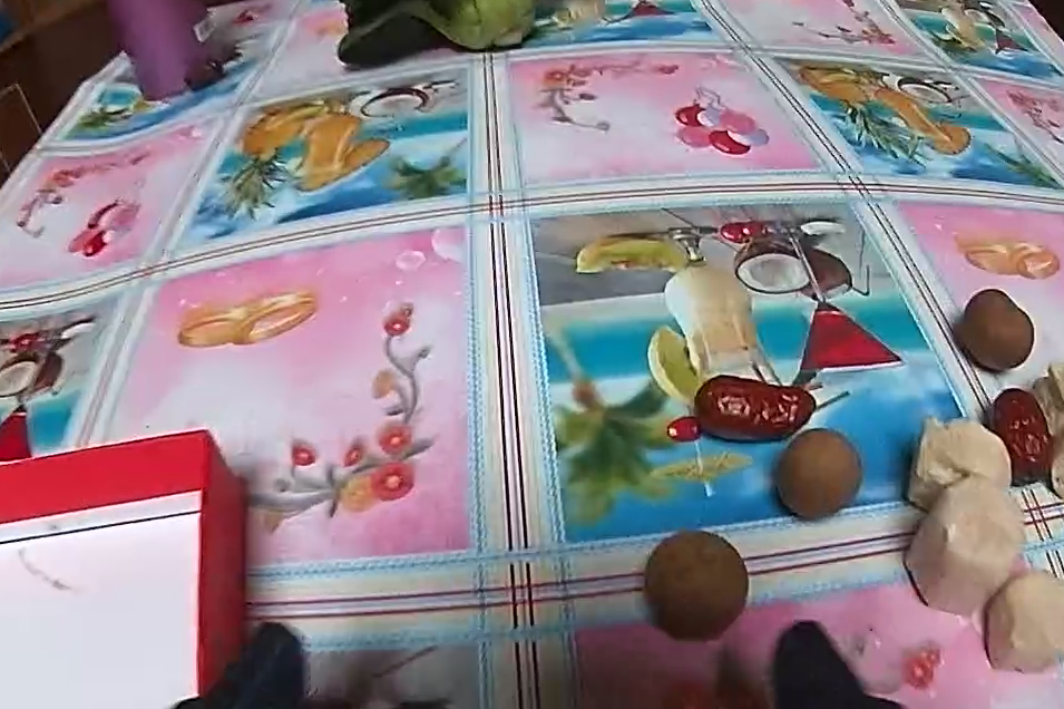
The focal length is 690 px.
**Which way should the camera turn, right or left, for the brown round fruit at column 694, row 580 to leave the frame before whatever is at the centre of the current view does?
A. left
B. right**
A

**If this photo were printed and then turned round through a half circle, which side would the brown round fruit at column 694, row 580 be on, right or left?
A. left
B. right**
A

